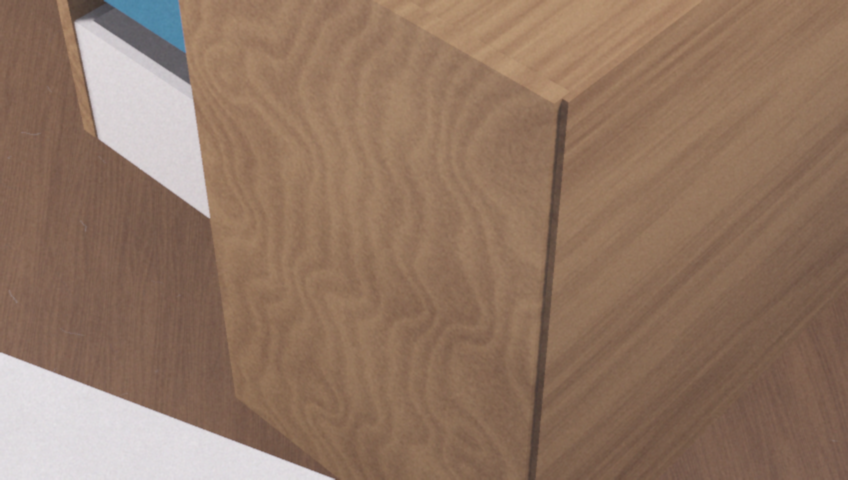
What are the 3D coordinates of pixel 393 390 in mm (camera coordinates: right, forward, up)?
(-18, 870, -86)

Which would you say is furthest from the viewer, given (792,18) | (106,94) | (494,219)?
(106,94)

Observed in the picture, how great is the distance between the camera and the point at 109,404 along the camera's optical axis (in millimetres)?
740

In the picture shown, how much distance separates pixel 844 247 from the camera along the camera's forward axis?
1.052 meters

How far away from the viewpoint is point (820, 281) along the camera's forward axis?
3.441 ft

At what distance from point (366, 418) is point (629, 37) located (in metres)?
0.344

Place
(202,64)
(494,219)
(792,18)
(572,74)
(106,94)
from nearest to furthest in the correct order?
(572,74), (494,219), (792,18), (202,64), (106,94)

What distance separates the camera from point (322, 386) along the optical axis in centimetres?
93.4

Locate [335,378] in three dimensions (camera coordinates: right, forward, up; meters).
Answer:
(-0.053, 0.915, -0.084)

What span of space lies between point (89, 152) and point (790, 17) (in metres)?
0.638

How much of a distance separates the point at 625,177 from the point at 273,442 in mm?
395

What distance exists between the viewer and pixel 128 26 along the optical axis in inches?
38.11

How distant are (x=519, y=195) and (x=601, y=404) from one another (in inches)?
7.98

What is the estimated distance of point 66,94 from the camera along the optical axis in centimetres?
126.4

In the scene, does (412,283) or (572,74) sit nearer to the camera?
(572,74)

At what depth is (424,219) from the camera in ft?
2.452

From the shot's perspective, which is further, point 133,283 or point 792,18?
point 133,283

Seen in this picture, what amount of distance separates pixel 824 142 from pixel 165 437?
1.421 feet

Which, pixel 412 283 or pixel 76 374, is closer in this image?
pixel 412 283

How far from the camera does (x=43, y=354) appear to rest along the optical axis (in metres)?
1.067

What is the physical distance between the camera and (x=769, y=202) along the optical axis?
885 millimetres

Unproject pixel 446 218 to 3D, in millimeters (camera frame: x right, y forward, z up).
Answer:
(11, 733, 10)

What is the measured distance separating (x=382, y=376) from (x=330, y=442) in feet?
0.388
